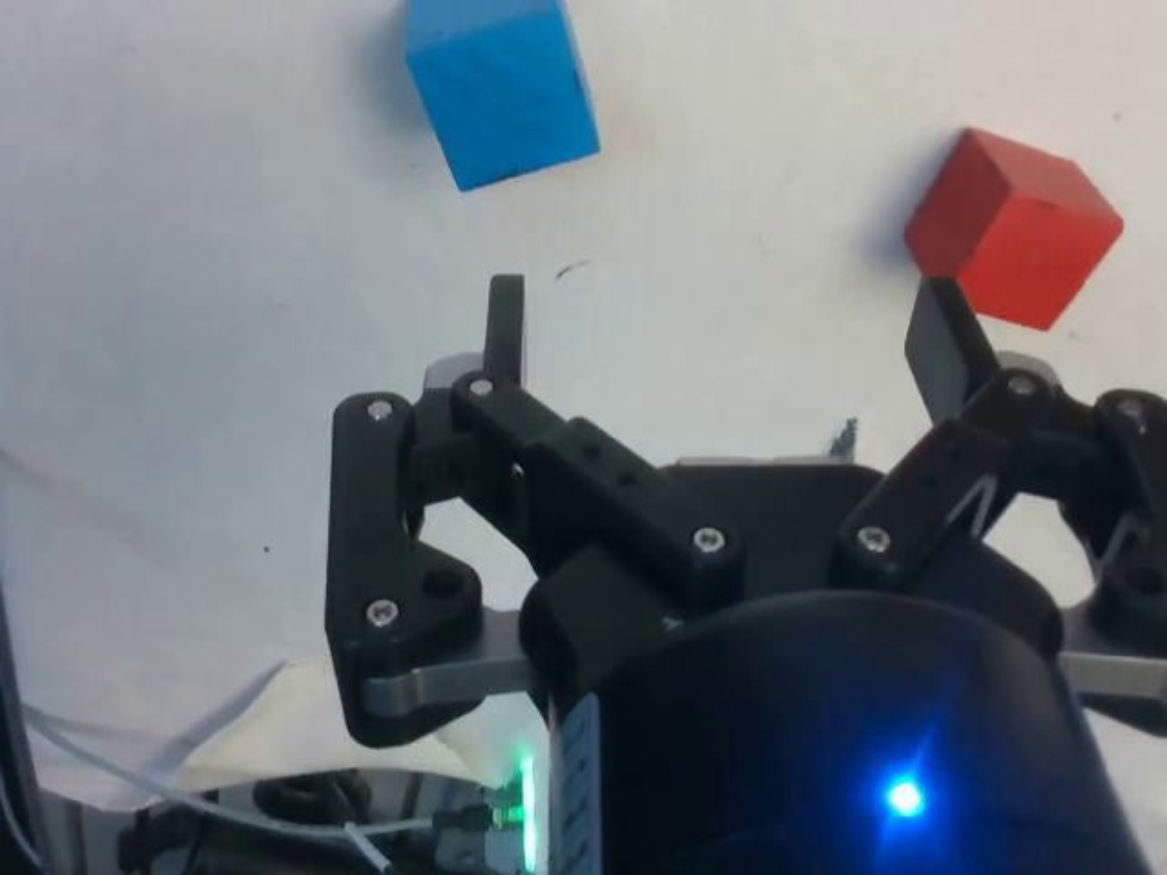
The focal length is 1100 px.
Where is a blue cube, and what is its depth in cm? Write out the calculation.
Position in the image: (496, 68)
Endpoints: (424, 99), (577, 56)
Span in the image = sqrt((577 - 424)^2 + (99 - 56)^2) = 159 px
Actual span: about 4.9 cm
Depth = focal length * actual span / span in the image = 1100 * 4.9 / 159 = 33.9 cm
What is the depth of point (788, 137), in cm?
41.7
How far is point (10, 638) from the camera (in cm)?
57.6
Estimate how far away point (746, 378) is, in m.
0.49
